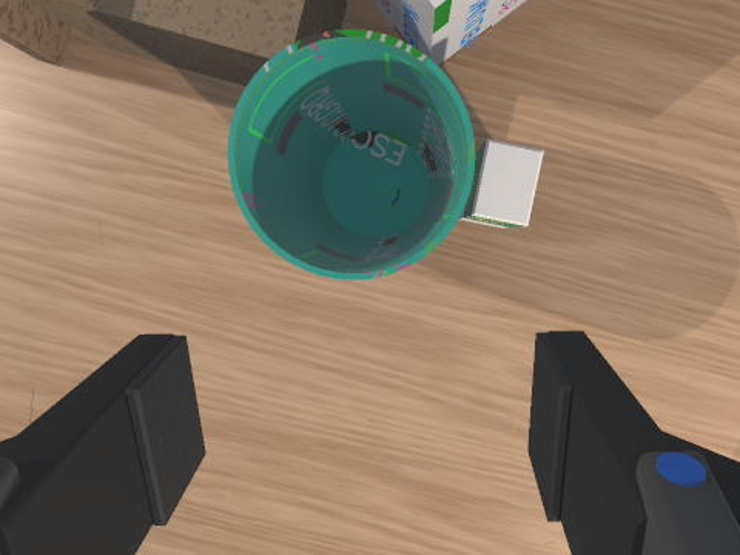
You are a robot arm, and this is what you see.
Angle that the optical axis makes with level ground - 84°
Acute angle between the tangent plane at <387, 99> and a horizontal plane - 83°
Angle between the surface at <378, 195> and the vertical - 90°
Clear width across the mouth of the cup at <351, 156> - 0.058 m
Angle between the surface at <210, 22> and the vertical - 90°
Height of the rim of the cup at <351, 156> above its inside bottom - 0.082 m
